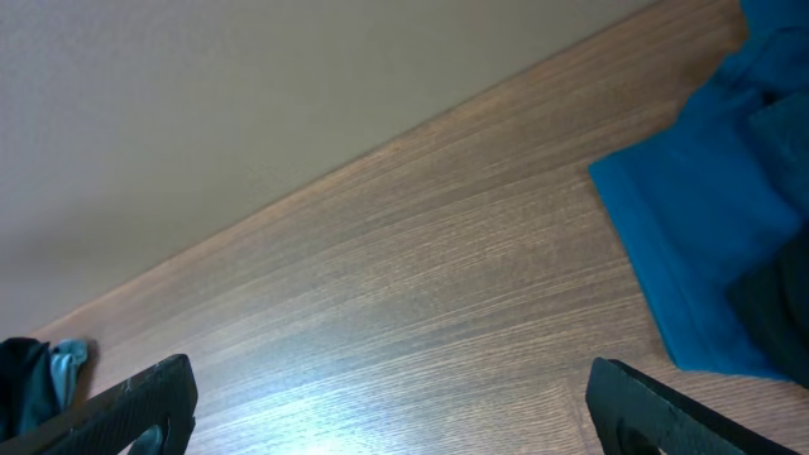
Input: Would you say the blue cloth @ x=703, y=215 is less than 0.1m from the gripper's fingertips? Answer yes or no.
Output: no
